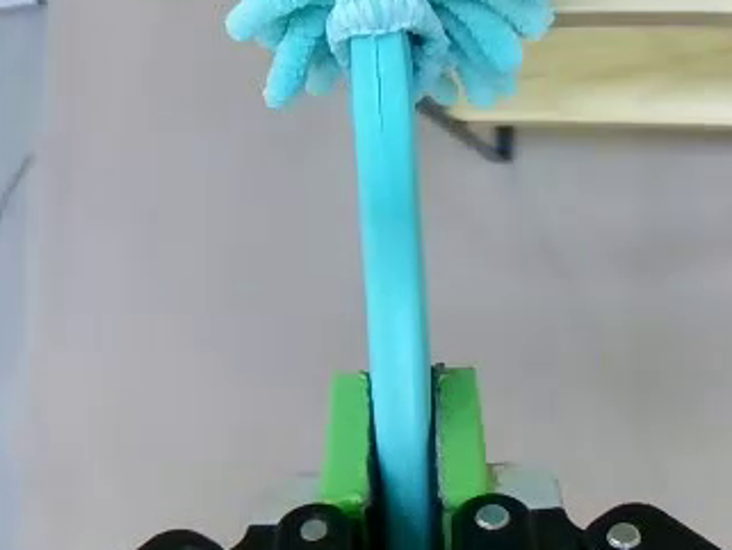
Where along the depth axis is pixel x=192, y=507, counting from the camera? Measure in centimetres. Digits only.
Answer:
63.0
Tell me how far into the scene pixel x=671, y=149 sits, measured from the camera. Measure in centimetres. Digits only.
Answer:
51.3
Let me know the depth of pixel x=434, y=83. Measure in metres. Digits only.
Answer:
0.138
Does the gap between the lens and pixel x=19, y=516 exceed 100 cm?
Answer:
yep
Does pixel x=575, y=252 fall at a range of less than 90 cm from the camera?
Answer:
yep
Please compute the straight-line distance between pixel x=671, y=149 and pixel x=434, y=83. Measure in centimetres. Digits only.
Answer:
42.2
